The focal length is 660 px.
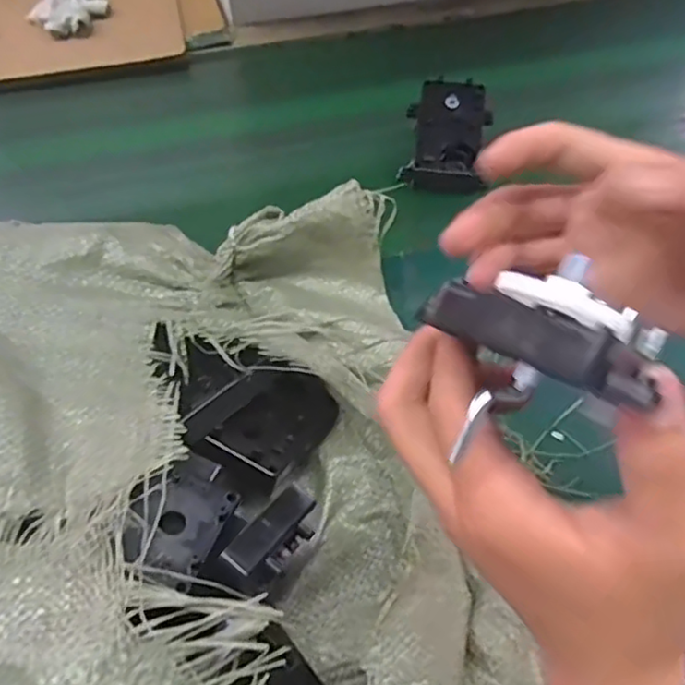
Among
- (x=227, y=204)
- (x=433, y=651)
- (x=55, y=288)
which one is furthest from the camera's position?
(x=227, y=204)

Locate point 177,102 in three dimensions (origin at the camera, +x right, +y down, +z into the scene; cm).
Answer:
(-19.0, -27.6, 76.0)

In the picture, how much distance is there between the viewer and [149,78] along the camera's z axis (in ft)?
2.60

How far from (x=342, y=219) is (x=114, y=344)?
0.566ft

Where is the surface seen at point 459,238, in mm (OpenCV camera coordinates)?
(52, -46, 295)

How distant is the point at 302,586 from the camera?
37.8 centimetres

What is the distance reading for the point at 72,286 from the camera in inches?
15.56

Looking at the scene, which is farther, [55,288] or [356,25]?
[356,25]

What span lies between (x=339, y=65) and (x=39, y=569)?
27.17 inches

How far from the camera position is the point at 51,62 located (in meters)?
0.80

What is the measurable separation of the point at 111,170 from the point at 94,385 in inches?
15.37

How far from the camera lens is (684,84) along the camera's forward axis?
79.0cm

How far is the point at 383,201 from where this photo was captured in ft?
1.53

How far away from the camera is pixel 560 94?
75.7cm

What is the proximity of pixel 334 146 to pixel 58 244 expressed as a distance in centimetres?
35.2

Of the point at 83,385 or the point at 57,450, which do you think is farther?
the point at 83,385

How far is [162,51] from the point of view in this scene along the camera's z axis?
821mm

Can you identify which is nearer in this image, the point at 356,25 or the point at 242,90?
the point at 242,90

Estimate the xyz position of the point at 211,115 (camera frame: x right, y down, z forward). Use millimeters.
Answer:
(-147, -254, 740)

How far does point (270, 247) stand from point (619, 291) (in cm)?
21.8

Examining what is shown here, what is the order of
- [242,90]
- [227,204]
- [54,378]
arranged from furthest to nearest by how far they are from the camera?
[242,90]
[227,204]
[54,378]

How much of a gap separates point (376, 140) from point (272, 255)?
0.908 feet

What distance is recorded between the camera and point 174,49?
0.82m
